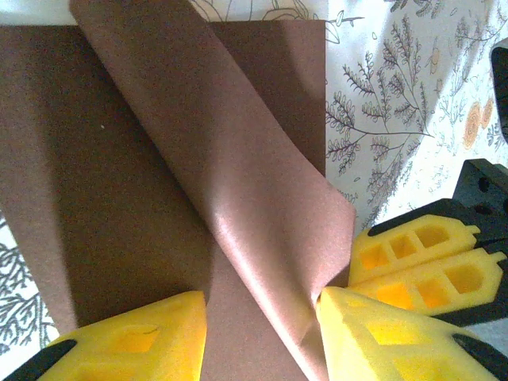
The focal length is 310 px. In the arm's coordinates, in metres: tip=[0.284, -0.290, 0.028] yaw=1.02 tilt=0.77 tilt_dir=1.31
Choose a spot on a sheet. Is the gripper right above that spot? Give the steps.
Sheet: at (120, 159)
Going straight down, the gripper lands at: (250, 296)
Gap right in the picture: about -0.032 m
Gap up in the picture: about 0.047 m
Picture right, in the arm's axes = (cos(yaw), sin(yaw)) = (cos(1.02), sin(1.02)) = (0.523, 0.852)
Picture up, in the arm's axes = (-sin(yaw), cos(yaw)) = (-0.852, 0.523)
Move = gap right * picture right + gap up * picture up = -0.032 * (0.523, 0.852) + 0.047 * (-0.852, 0.523) = (-0.057, -0.003) m
Target = tip + move = (0.284, -0.290) + (-0.057, -0.003) = (0.227, -0.293) m
Distance to move = sqrt((-0.057)^2 + (-0.003)^2) = 0.057 m
Lined up (within 0.02 m)? 0.057 >= 0.02, so no
